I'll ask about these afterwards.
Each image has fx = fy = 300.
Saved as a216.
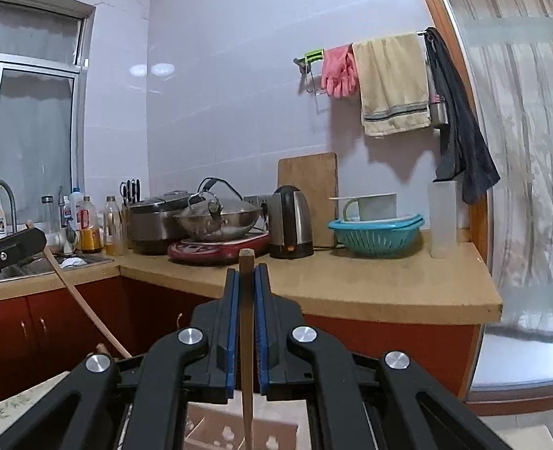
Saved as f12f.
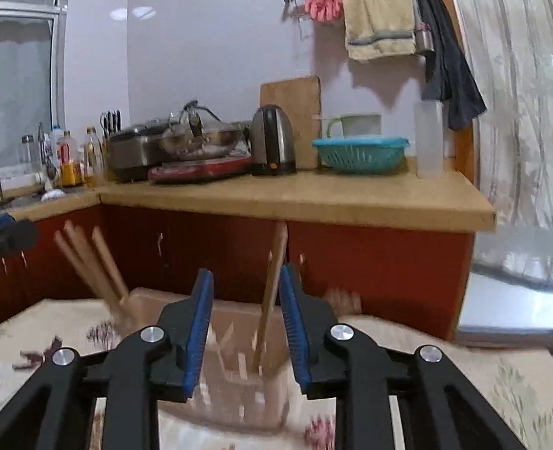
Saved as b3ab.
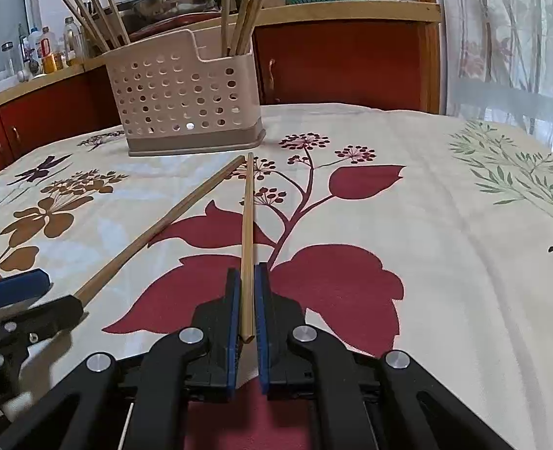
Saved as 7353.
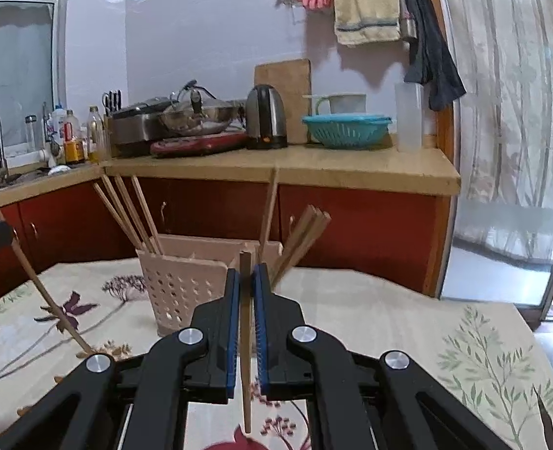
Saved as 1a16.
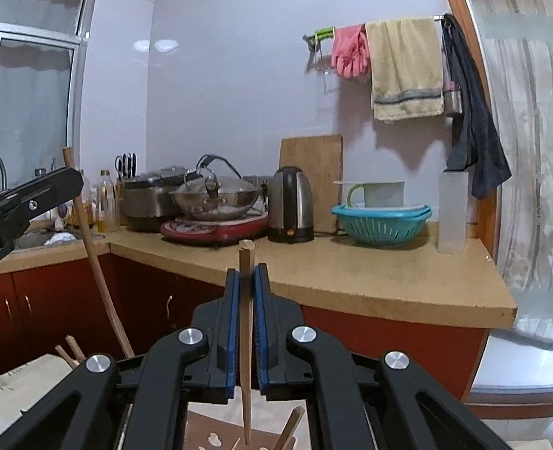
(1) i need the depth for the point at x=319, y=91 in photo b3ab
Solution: 2.0 feet
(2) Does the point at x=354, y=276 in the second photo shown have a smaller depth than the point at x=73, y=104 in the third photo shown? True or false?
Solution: True
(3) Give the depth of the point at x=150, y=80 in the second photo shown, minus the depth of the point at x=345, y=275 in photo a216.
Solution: 2.3 feet
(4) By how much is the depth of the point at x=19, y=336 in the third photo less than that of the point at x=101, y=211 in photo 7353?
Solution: 3.0 feet
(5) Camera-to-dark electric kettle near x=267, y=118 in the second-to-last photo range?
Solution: 3.1 feet
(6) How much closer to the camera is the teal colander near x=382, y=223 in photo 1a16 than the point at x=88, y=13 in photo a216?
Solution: 1.7 feet
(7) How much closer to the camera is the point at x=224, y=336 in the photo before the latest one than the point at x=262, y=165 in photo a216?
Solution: 4.0 feet
